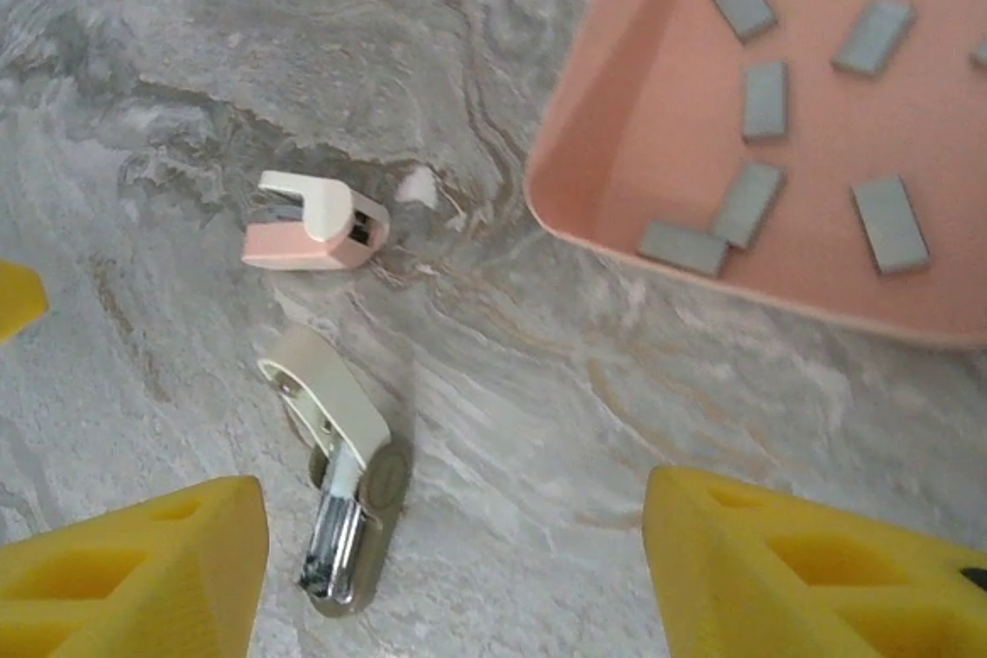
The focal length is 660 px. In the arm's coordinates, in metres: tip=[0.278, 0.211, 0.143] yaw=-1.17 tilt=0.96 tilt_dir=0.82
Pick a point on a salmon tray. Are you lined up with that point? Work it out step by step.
Salmon tray: pixel (606, 100)
Going straight down, the gripper lands at: (673, 515)
Offset right in the image ~ 0.003 m
Offset up in the image ~ 0.130 m
Image right, in the arm's axes = (cos(yaw), sin(yaw)) = (cos(-1.17), sin(-1.17)) = (0.390, -0.921)
Image up, in the arm's axes = (-sin(yaw), cos(yaw)) = (0.921, 0.390)
Move = offset right * image right + offset up * image up = 0.003 * (0.390, -0.921) + 0.130 * (0.921, 0.390) = (0.121, 0.048) m
Goal = tip + move = (0.278, 0.211) + (0.121, 0.048) = (0.399, 0.259) m
Length of the move = sqrt(0.121**2 + 0.048**2) = 0.130 m
Lined up (within 0.02 m)? 0.130 >= 0.02, so no
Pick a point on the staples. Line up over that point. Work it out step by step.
Staples: pixel (766, 100)
Going straight down, the gripper lands at: (673, 515)
Offset right in the image ~ 0.049 m
Offset up in the image ~ 0.121 m
Image right, in the arm's axes = (cos(yaw), sin(yaw)) = (cos(-1.17), sin(-1.17)) = (0.390, -0.921)
Image up, in the arm's axes = (-sin(yaw), cos(yaw)) = (0.921, 0.390)
Move = offset right * image right + offset up * image up = 0.049 * (0.390, -0.921) + 0.121 * (0.921, 0.390) = (0.131, 0.002) m
Goal = tip + move = (0.278, 0.211) + (0.131, 0.002) = (0.409, 0.213) m
Length of the move = sqrt(0.131**2 + 0.002**2) = 0.131 m
Lined up before moving (within 0.02 m)? 0.131 >= 0.02, so no
